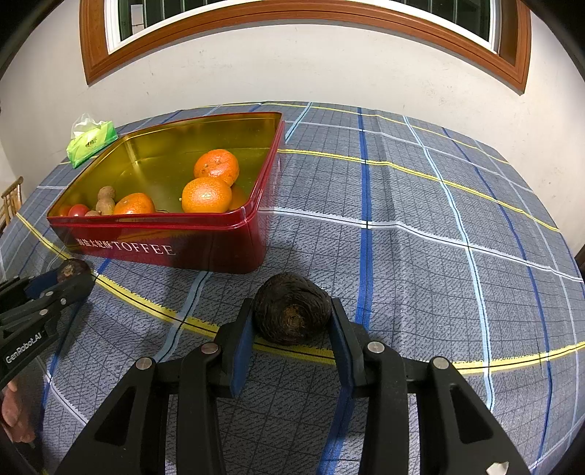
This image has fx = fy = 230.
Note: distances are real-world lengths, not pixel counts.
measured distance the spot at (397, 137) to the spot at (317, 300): 331 millimetres
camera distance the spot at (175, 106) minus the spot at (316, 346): 430 millimetres
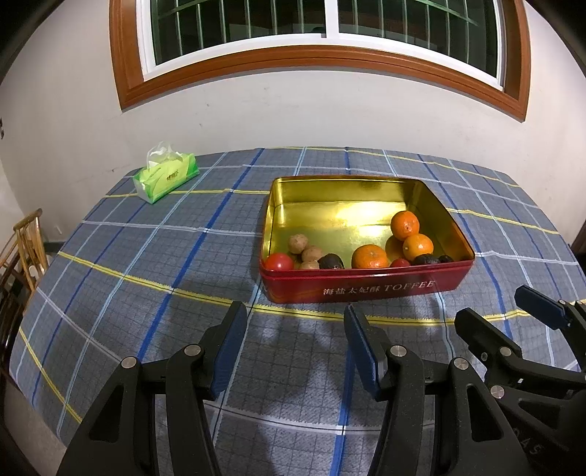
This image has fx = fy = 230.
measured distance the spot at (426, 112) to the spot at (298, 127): 416 millimetres
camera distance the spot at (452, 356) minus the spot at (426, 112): -357 millimetres
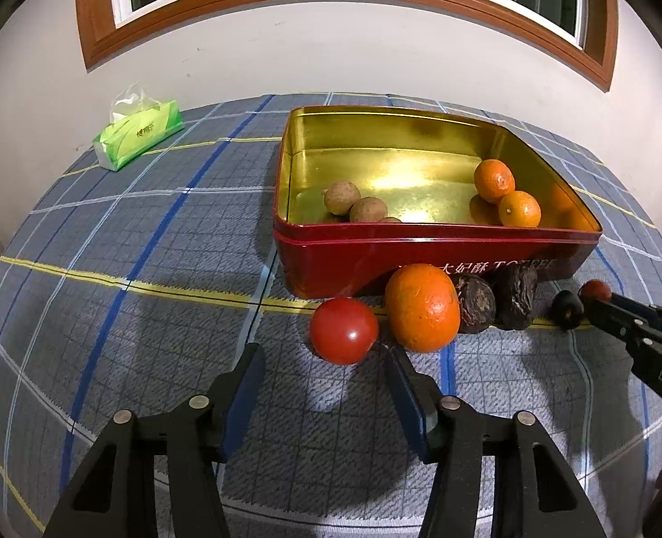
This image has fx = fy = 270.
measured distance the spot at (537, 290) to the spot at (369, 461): 157 millimetres
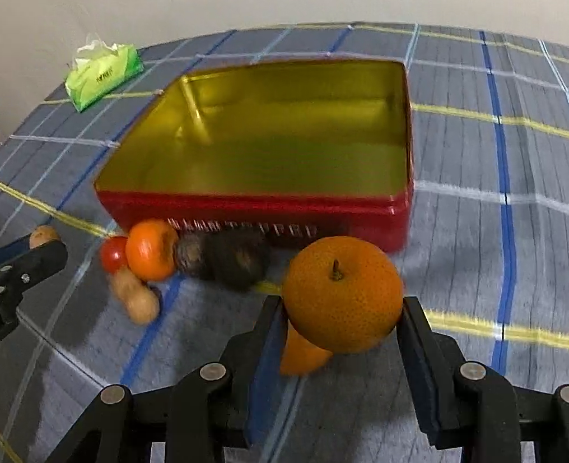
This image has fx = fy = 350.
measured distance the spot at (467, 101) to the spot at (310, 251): 290 millimetres
